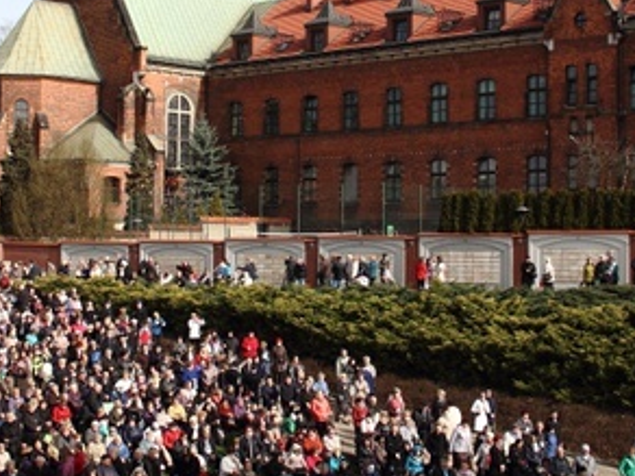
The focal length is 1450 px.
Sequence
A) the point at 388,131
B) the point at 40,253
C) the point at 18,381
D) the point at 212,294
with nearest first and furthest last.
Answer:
the point at 18,381, the point at 212,294, the point at 40,253, the point at 388,131

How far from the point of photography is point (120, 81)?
61.7 m

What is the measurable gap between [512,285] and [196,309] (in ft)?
25.8

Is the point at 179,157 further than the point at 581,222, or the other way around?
the point at 179,157

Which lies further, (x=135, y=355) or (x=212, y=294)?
(x=212, y=294)

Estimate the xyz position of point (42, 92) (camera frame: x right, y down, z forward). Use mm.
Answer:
(-11465, -6069, 60207)

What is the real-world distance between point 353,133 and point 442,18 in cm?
590

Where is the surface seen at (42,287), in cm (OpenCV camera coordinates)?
(-752, 136, 3978)

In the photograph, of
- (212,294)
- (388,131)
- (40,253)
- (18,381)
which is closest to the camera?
(18,381)

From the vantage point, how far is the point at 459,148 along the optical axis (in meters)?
55.6

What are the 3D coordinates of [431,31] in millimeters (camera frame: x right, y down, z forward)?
(4497, -8139, 56995)

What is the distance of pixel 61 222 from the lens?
4924 cm

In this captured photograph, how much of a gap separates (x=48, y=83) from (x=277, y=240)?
23409 millimetres

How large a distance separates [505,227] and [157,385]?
19.5 metres

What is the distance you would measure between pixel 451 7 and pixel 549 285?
957 inches

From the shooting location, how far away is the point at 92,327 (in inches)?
1301

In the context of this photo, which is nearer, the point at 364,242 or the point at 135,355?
the point at 135,355

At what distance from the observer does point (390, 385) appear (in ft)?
104

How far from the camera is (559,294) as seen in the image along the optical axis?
32846 mm

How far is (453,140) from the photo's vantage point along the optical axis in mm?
55798

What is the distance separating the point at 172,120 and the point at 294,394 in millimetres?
36459

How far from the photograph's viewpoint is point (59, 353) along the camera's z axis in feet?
95.6

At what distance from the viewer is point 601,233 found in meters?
35.9
